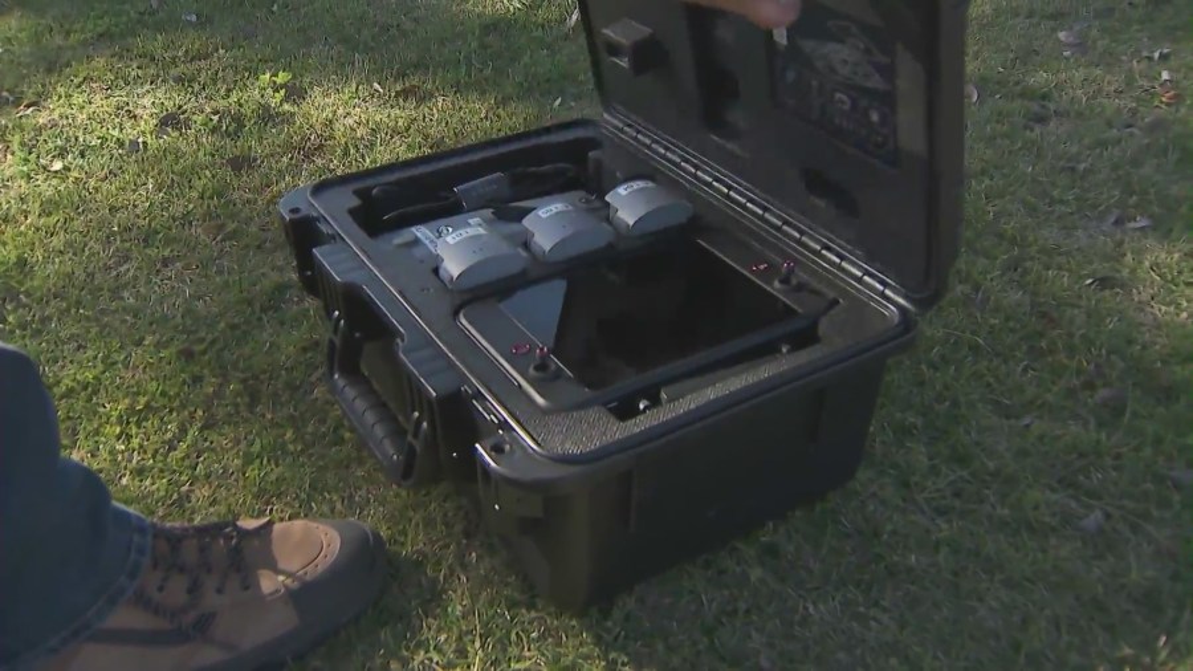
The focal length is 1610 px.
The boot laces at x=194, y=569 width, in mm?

Close to 61 mm.

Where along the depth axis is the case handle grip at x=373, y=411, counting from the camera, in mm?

The camera is 1157 mm from the case handle grip at x=373, y=411.

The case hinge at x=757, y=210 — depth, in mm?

About 1172 mm.

